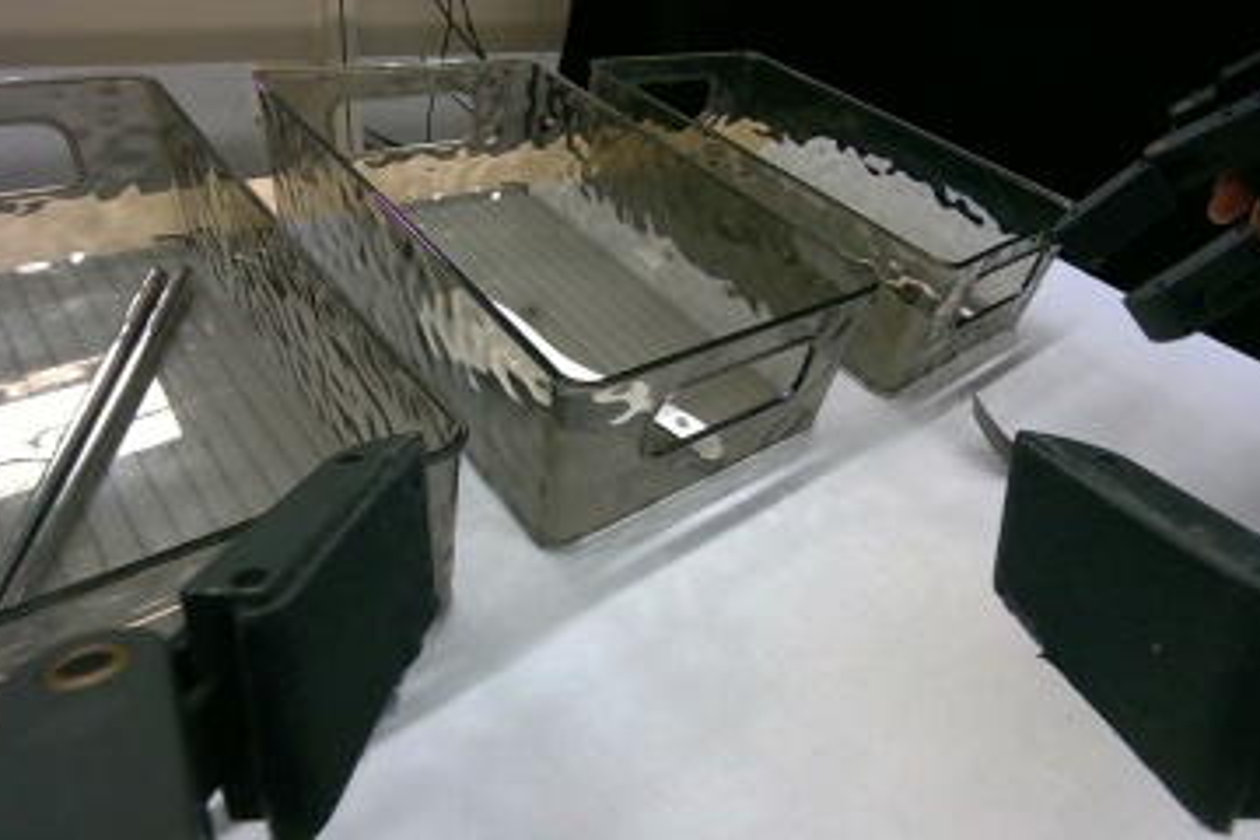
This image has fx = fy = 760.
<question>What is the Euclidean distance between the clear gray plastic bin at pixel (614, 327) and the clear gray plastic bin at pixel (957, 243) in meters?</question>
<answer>It comes to 0.241 meters.</answer>
